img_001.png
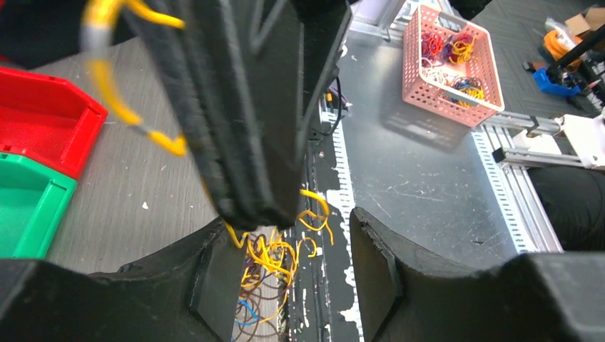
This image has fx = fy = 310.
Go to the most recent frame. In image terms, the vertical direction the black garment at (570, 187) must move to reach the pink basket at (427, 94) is up.
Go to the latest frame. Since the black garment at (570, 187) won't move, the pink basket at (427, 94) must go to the right in the image to meet it.
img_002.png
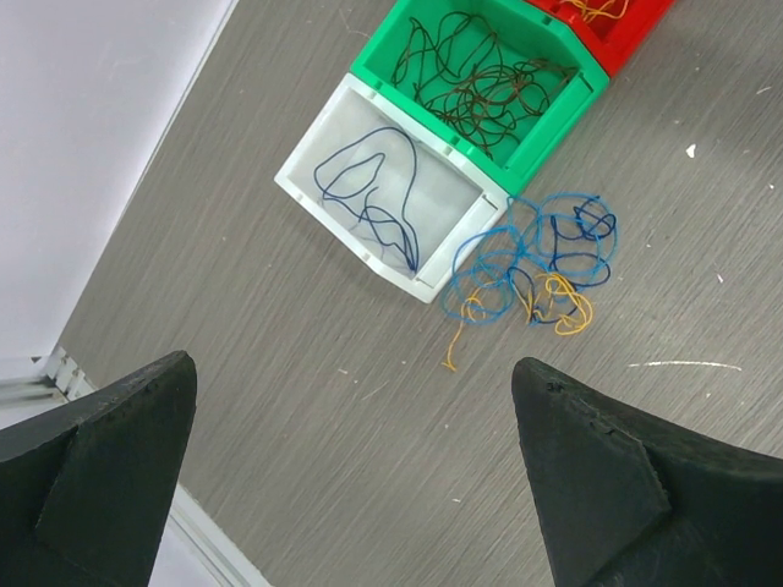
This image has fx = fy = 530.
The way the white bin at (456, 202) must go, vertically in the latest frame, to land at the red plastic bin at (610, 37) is up.
